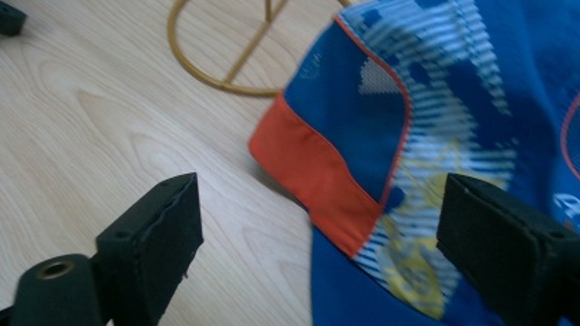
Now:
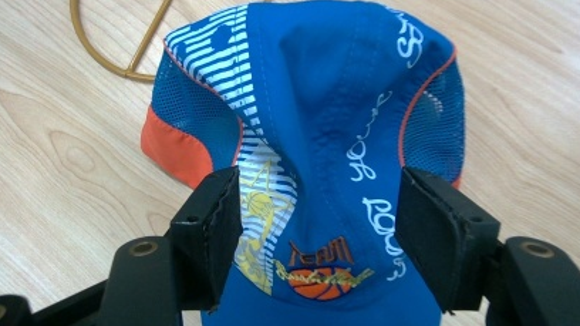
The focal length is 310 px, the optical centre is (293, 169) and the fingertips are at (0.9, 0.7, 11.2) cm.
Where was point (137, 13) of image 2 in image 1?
[232, 37]
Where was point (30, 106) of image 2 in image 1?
[113, 108]
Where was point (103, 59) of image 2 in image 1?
[197, 70]
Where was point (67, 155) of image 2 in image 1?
[149, 160]
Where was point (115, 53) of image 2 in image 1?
[209, 68]
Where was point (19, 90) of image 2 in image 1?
[103, 93]
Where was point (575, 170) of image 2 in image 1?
out of view
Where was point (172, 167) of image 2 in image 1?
[283, 172]
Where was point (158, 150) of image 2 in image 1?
[272, 150]
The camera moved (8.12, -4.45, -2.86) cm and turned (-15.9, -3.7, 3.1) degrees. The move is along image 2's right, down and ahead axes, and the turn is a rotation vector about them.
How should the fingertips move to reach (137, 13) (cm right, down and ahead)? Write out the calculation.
In image 1: (232, 37)
Lens distortion: small
Corrected for the turn = (232, 37) rotated by (15.9, 3.7, -3.1) degrees = (233, -75)
Disparity in x = 233 - 137 = 96 px
Pixels from centre = 233 - 293 = -60 px
Depth = (focal length · move right - pixels from centre · move ahead) / disparity = (310 · 8.12 - (-60) · (-2.86)) / 96 = (2517.2 - 171.6) / 96 = 2345.6 / 96 = 24.4 cm
Right of the camera ≈ -12.4 cm
Down from the camera ≈ -12.3 cm
From the fingertips = (right, down, depth) - fingertips = (-12.4, -12.3, 24.4) - (0.9, 0.7, 11.2) = (-13.3, -13.0, 13.2) cm
Between the fingers? no
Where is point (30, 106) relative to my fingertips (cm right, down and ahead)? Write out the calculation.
In image 1: (113, 108)
Lens distortion: small
Corrected for the turn = (113, 108) rotated by (15.9, 3.7, -3.1) degrees = (118, 26)
Disparity in x = 118 - 30 = 88 px
Pixels from centre = 118 - 293 = -175 px
Depth = (focal length · move right - pixels from centre · move ahead) / disparity = (310 · 8.12 - (-175) · (-2.86)) / 88 = (2517.2 - 500.5) / 88 = 2016.7 / 88 = 22.9 cm
Right of the camera ≈ -19.6 cm
Down from the camera ≈ -4.7 cm
From the fingertips = (right, down, depth) - fingertips = (-19.6, -4.7, 22.9) - (0.9, 0.7, 11.2) = (-20.5, -5.4, 11.7) cm
Between the fingers? no
